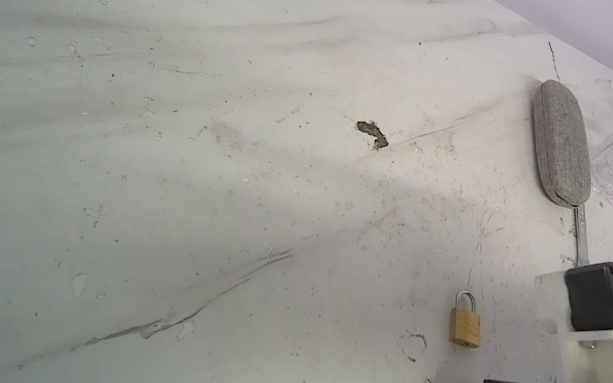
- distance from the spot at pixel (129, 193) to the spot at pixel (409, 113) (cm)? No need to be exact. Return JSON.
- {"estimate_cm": 24}
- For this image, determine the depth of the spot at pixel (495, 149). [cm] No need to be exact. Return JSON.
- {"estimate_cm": 42}
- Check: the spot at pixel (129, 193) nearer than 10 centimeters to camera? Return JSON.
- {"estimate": false}
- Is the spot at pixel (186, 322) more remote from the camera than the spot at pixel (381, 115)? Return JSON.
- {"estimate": false}
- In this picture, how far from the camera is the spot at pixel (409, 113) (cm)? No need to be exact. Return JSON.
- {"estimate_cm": 39}
